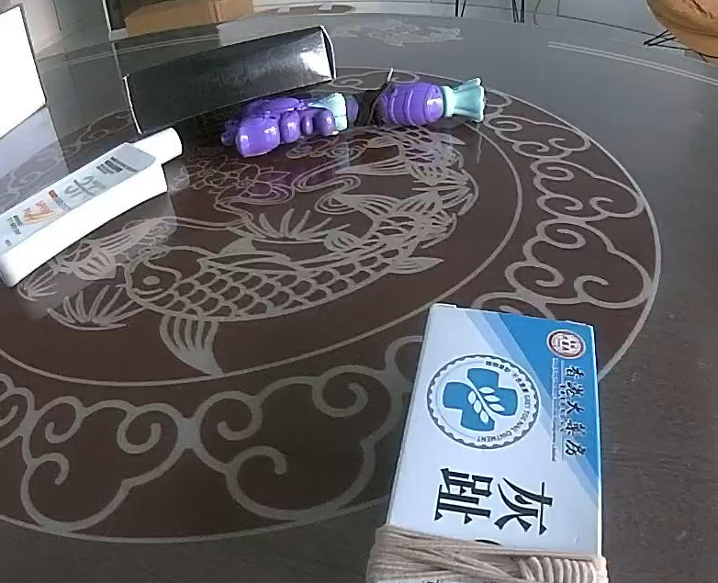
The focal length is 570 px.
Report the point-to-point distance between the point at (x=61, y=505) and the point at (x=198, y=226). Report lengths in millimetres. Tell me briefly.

The point at (x=61, y=505) and the point at (x=198, y=226) are 118 mm apart.

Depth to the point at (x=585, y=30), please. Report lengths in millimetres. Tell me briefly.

From where the picture was taken, the point at (x=585, y=30) is about 2159 mm away.

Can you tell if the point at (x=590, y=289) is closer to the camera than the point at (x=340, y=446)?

No

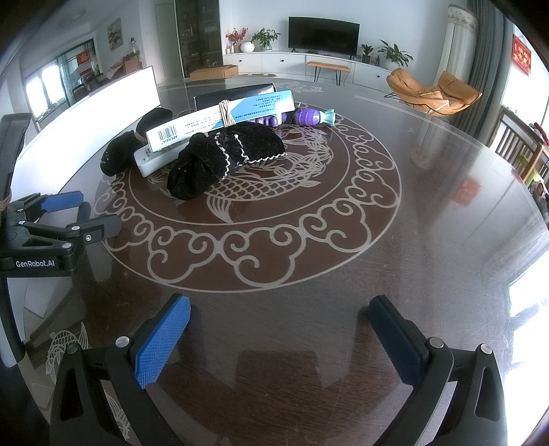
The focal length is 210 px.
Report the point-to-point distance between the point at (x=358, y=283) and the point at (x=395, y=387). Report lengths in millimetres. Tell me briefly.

The point at (x=358, y=283) and the point at (x=395, y=387) are 66 mm apart.

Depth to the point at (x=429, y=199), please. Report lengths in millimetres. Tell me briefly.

From where the picture was taken, the point at (x=429, y=199) is about 157 mm away.

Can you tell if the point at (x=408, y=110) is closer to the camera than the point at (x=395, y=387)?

No

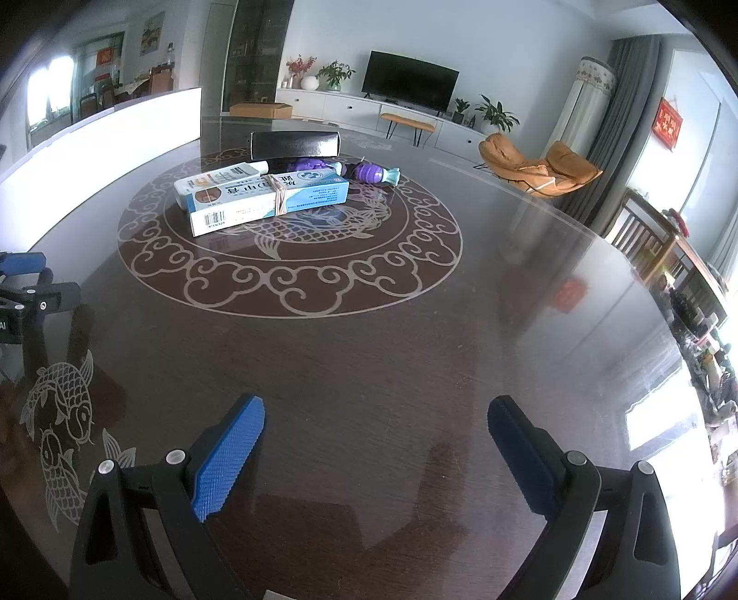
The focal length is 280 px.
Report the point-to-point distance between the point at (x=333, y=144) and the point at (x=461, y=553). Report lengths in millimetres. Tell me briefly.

The point at (x=333, y=144) and the point at (x=461, y=553) are 347 mm apart.

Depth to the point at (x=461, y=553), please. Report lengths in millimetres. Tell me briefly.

From where the picture was taken, the point at (x=461, y=553) is about 82 mm away.

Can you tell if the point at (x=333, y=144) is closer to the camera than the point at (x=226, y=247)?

No

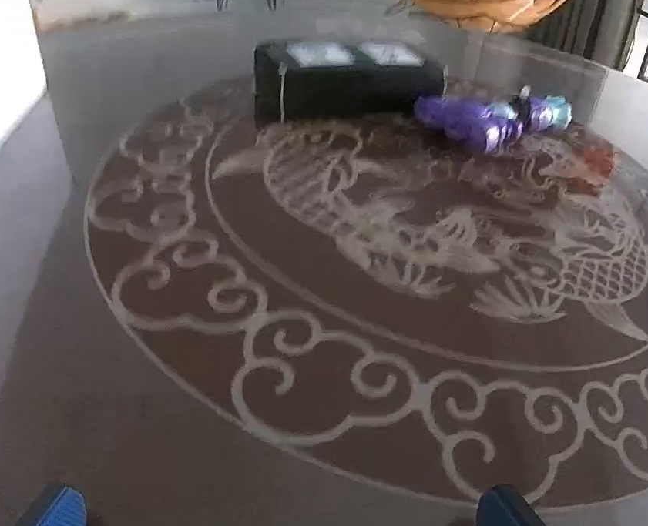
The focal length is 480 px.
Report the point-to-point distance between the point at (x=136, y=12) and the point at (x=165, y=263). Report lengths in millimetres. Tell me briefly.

The point at (x=136, y=12) and the point at (x=165, y=263) are 2642 mm apart.

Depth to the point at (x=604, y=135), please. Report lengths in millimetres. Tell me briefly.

From where the picture was taken, the point at (x=604, y=135) is about 325 mm away.

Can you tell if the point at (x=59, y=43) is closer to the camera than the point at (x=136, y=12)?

Yes

